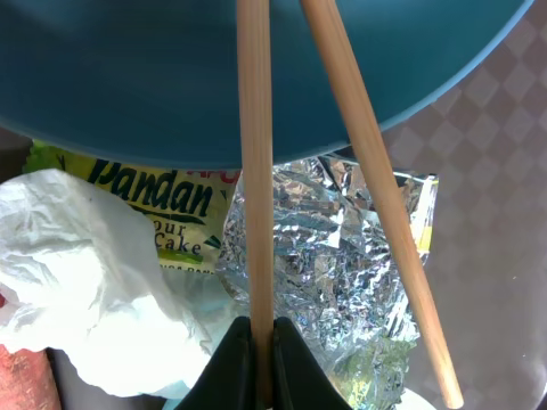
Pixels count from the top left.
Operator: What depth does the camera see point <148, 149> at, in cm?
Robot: I'd estimate 8.5 cm.
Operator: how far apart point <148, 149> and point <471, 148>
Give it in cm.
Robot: It's about 13.3 cm.
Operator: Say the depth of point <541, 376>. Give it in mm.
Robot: It's about 194 mm away.
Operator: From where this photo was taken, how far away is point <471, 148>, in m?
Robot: The camera is 0.157 m from point <471, 148>.
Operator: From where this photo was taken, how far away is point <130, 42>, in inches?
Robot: Close to 4.6 in.
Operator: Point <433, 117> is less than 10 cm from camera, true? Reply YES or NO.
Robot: NO
